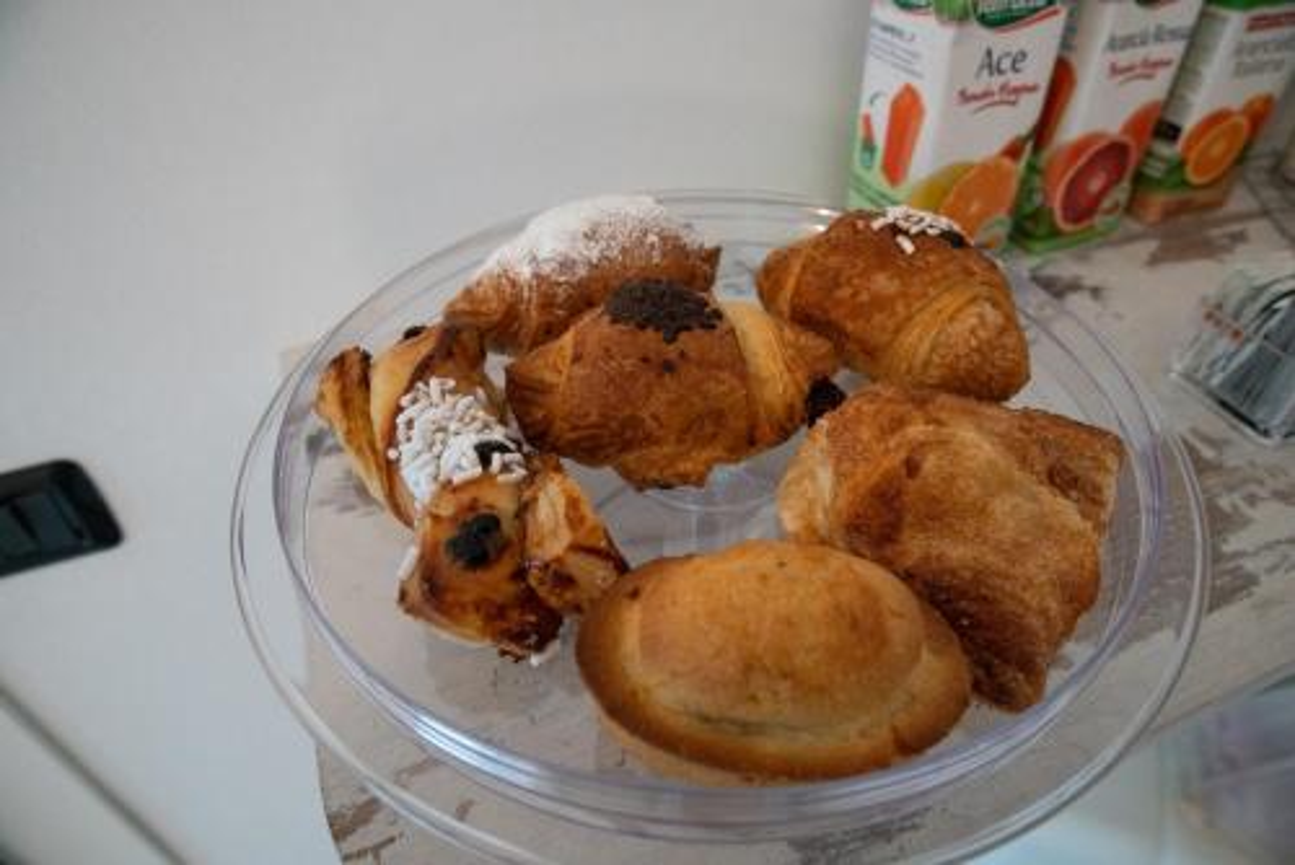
Euclidean the pastry @ (773, 666)–the croissant @ (964, 516): 8 cm.
depth to the croissant @ (964, 516): 38 cm.
depth of the pastry @ (773, 666): 34 cm.
depth of the chocolate topped pastry @ (666, 384): 41 cm.
camera depth of pixel (977, 309): 44 cm.
pixel (995, 143) z-depth: 53 cm.
